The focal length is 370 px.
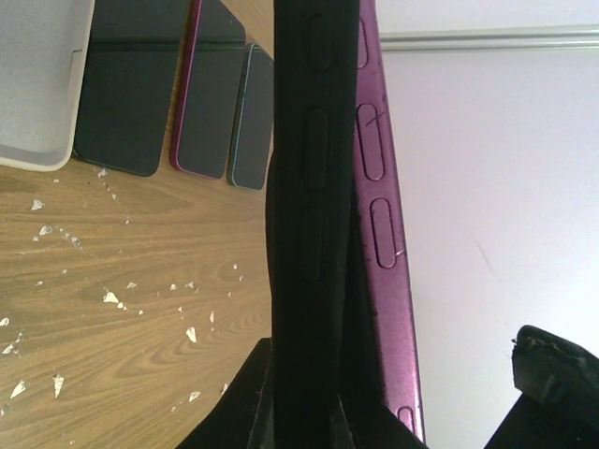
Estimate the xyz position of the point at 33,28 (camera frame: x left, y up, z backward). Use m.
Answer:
(0.130, 0.098, -0.179)

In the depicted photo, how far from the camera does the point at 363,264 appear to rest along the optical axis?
0.07 metres

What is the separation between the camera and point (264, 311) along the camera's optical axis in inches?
19.98

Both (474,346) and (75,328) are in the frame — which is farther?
(474,346)

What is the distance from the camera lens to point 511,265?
68.6cm

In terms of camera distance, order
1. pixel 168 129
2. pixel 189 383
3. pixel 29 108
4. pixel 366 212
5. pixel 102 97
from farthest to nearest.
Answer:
pixel 189 383 > pixel 168 129 > pixel 102 97 > pixel 29 108 > pixel 366 212

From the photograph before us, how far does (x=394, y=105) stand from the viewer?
0.76 m

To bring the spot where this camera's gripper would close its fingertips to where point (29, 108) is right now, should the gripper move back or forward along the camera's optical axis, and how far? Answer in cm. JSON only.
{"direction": "forward", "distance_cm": 8.7}

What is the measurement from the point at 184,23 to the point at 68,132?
0.13m

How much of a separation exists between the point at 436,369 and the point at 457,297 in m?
0.15

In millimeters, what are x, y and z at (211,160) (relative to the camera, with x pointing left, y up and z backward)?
(78, 61, -329)

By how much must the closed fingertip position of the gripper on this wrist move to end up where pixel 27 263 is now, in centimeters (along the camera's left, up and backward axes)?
(14.7, 1.5, -10.1)

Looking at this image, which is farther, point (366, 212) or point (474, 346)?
point (474, 346)

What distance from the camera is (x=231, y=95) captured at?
343mm

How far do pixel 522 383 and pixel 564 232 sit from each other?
0.67m

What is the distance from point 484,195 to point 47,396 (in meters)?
0.72

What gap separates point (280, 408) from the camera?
0.204ft

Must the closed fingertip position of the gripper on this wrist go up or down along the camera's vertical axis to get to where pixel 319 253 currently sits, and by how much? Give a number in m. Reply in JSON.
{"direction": "up", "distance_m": 0.030}

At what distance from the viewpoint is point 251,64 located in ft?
1.20

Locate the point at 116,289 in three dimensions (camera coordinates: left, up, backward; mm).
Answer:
(128, -43, -257)

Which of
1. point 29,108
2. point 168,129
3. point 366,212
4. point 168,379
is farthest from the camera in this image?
point 168,379

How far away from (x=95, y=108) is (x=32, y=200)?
64mm

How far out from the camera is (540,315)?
0.67 m

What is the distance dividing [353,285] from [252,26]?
1.252 ft

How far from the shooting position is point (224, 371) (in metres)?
0.42

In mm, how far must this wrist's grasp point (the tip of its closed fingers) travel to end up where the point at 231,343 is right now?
359

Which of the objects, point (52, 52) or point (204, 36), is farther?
point (204, 36)
